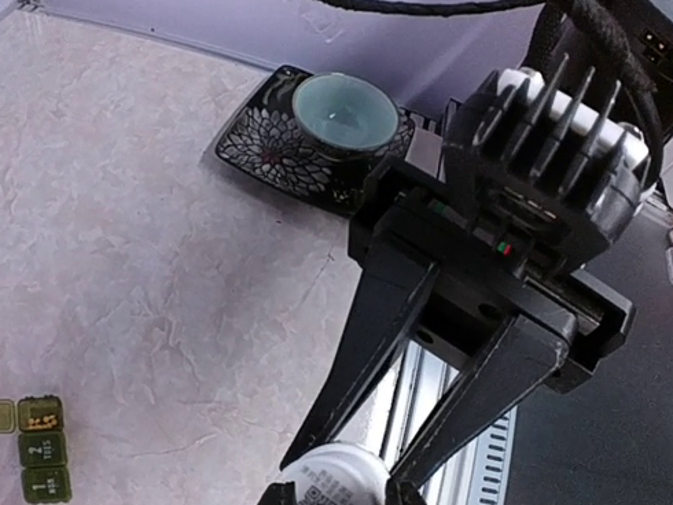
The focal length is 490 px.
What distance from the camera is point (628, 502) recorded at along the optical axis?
42.2cm

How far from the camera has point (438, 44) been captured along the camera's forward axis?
616mm

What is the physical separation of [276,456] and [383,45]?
54.0cm

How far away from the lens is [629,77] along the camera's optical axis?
0.076 m

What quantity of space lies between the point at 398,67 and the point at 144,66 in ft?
1.164

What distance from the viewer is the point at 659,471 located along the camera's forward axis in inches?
17.70

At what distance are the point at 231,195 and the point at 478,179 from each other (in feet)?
1.468

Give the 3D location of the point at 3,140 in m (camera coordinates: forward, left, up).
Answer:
(0.473, 0.395, 0.135)

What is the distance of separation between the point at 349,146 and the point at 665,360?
0.496 m

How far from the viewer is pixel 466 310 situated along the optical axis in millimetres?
150

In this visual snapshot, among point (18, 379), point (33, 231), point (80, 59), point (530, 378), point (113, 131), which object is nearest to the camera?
point (530, 378)

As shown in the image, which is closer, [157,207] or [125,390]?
[125,390]

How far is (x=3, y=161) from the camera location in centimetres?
46.0

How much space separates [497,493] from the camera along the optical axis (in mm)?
405

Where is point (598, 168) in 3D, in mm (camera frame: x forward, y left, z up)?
(68, -41, 13)

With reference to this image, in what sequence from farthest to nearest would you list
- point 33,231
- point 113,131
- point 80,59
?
point 80,59, point 113,131, point 33,231

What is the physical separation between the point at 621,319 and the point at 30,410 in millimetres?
405

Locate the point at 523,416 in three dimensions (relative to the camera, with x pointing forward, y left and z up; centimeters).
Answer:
(45.2, -19.2, -16.7)

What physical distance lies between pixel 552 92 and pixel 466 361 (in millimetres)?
128

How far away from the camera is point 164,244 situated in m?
0.460

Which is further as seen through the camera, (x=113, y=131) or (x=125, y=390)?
(x=113, y=131)

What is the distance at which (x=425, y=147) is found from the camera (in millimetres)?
615

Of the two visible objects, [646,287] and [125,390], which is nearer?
[125,390]
